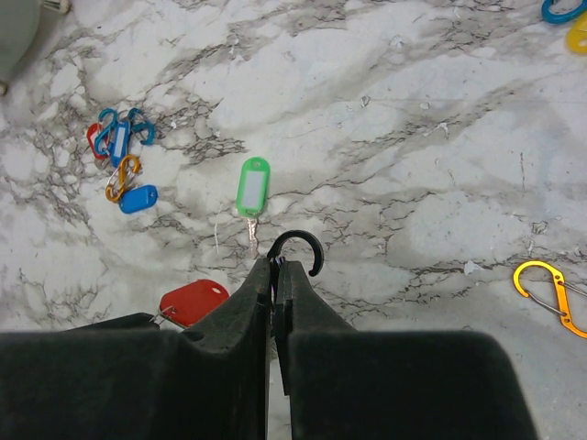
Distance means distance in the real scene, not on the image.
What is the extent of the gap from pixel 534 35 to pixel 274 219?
0.673 feet

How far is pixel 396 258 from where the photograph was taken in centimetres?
23.6

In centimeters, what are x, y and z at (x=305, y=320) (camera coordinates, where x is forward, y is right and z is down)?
(8.3, 0.2, 2.3)

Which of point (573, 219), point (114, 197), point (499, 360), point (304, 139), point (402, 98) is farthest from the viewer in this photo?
point (114, 197)

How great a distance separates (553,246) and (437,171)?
0.077 meters

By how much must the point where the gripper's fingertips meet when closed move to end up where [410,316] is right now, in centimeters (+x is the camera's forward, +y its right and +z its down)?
(8.0, 8.0, 4.2)

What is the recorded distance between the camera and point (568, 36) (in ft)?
0.677

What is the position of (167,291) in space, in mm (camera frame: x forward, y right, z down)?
(322, -114, 62)

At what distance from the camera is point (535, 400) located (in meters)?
0.195

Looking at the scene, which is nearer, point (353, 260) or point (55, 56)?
point (353, 260)

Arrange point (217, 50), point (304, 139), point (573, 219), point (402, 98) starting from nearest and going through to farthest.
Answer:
point (573, 219) < point (402, 98) < point (304, 139) < point (217, 50)

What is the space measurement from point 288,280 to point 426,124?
17.3cm

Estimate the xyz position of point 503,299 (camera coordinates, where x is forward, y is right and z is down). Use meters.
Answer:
(0.207, 0.120, 0.045)

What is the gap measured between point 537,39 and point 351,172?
136 mm

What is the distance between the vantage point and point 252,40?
310 mm

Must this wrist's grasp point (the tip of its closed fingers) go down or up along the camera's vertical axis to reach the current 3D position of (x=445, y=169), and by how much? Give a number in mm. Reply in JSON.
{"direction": "up", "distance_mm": 52}

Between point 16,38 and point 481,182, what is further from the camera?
point 16,38

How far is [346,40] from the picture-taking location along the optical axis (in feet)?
0.885

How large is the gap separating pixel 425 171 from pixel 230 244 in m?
0.159

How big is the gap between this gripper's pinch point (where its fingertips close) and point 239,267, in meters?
0.147

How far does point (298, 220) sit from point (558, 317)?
169 mm

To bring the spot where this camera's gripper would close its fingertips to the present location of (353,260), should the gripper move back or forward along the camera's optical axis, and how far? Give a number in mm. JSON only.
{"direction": "forward", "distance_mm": 100}

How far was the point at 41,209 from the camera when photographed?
42.4cm

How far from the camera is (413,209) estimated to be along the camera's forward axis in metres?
0.235

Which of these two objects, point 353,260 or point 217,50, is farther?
point 217,50

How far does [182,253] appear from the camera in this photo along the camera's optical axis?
1.047ft

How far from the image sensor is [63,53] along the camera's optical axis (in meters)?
0.438
